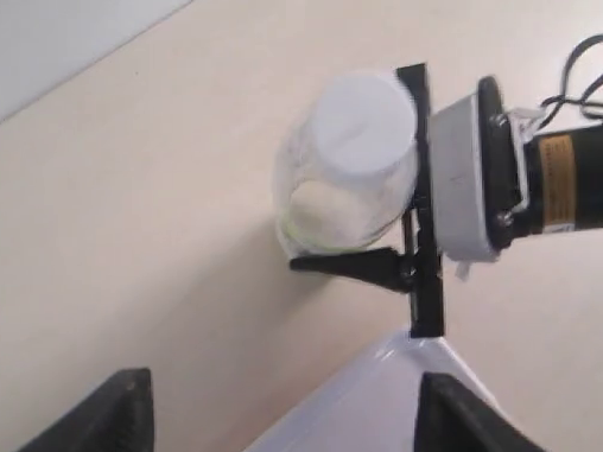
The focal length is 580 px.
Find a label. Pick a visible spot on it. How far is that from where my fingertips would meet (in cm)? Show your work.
Where the fingertips would meet: at (291, 414), depth ≈ 12.0 cm
Label: at (556, 148), depth ≈ 30.0 cm
Ahead = object depth − fingertip depth = 30.0 − 12.0 = 18.0 cm
Right of the fingertips ≈ 13.7 cm
Down from the fingertips ≈ -8.8 cm
Distance = √(ahead² + right² + down²) = √(18.0² + 13.7² + (-8.8)²) = 24.3 cm
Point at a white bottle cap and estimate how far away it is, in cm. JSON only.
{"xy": [361, 154], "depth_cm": 19.8}
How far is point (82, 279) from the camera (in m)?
0.408
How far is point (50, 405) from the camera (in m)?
0.380
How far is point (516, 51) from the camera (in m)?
0.499
